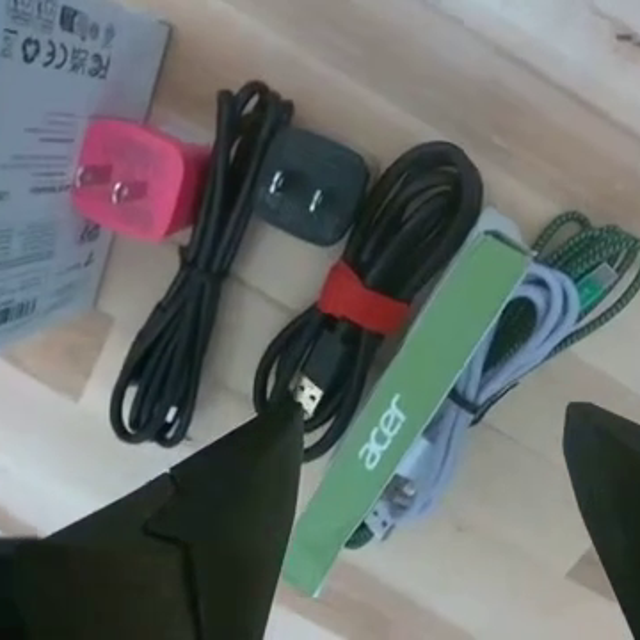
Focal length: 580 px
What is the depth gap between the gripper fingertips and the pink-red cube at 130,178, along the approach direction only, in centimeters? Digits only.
9.5
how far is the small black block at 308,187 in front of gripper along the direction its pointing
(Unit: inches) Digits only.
3.5
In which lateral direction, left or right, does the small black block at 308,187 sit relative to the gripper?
left
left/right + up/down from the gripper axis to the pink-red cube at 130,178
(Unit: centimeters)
left 9.2, up 3.4
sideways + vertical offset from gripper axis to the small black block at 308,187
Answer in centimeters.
left 3.4, up 3.2
